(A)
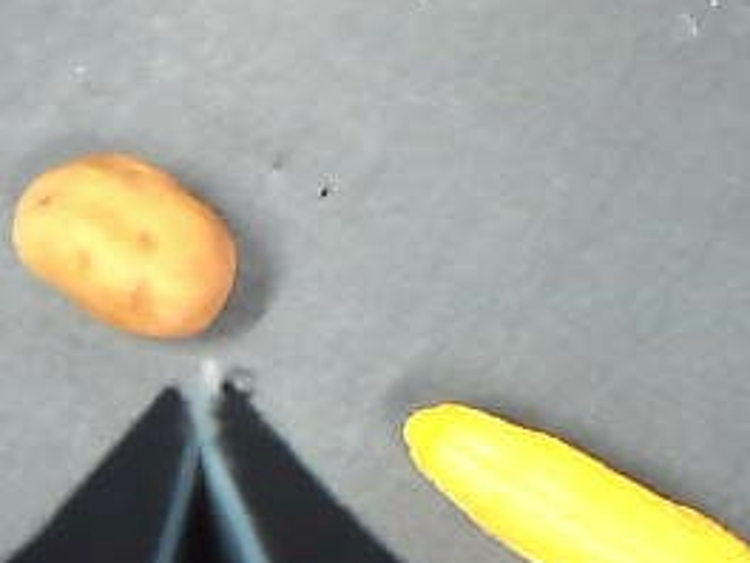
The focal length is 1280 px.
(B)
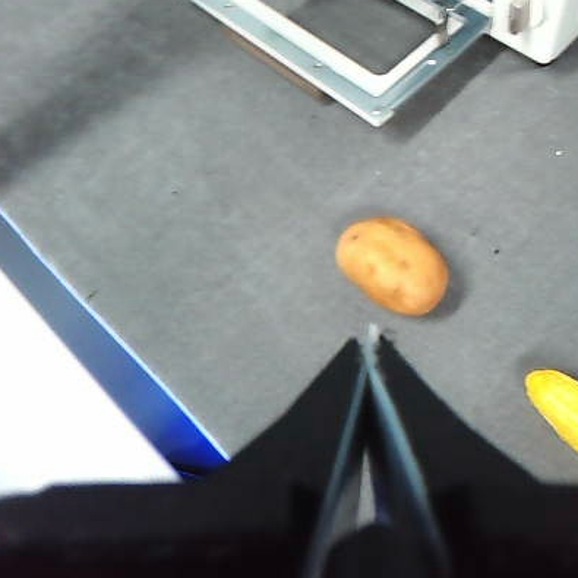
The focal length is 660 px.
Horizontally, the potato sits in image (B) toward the right.
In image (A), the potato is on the left.
